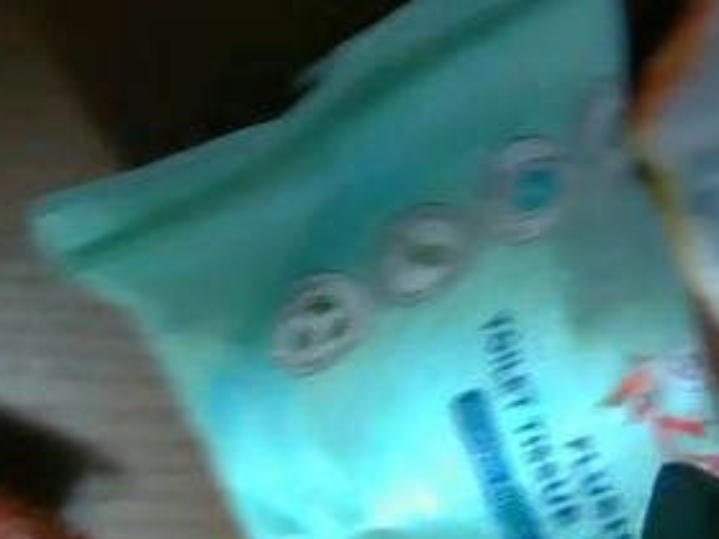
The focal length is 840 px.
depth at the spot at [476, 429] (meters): 0.12
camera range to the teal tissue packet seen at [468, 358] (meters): 0.11
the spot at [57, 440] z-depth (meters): 0.12
